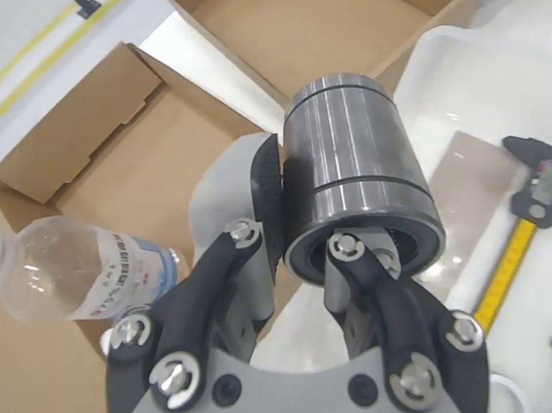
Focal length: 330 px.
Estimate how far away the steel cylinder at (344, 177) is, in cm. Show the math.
Actual span ≈ 4.8 cm
Edges: (282, 184), (421, 170)
Span in pixels = √((421 - 282)² + (184 - 170)²) = 140 px
Distance from the camera = focal length × actual span / span in pixels = 330 × 4.8 / 140 = 11.3 cm
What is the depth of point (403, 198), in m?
0.097
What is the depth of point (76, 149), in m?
0.374
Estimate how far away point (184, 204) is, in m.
0.346
